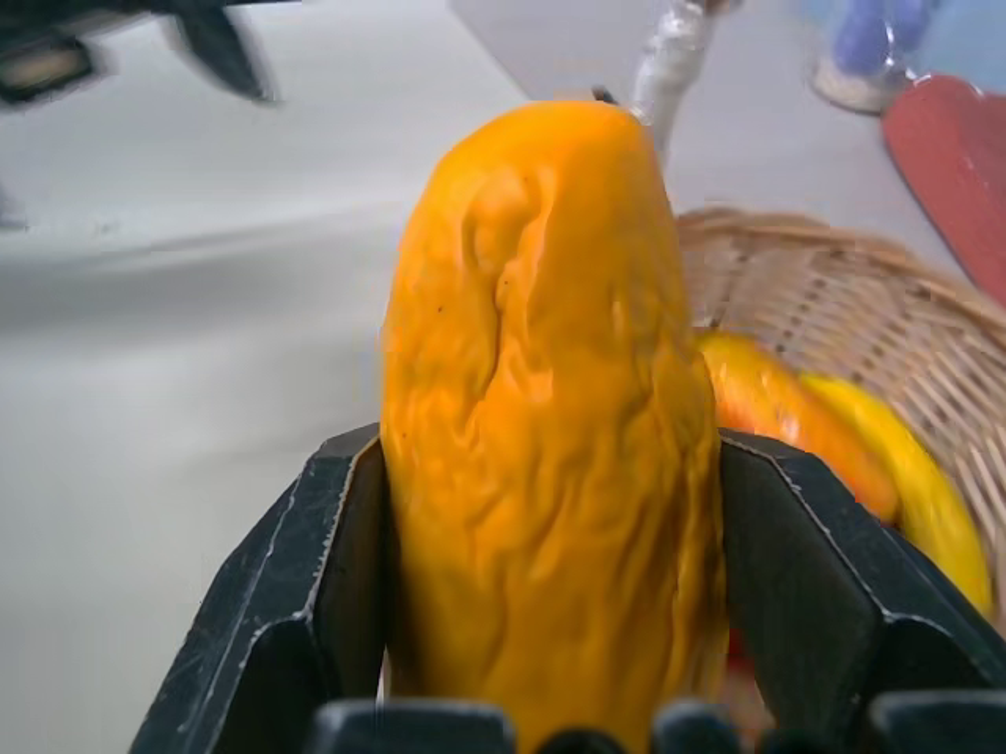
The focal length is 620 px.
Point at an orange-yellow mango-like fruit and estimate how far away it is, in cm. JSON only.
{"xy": [543, 426], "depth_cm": 7.3}
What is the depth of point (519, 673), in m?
0.07
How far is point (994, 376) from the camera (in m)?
0.22
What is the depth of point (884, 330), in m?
0.25
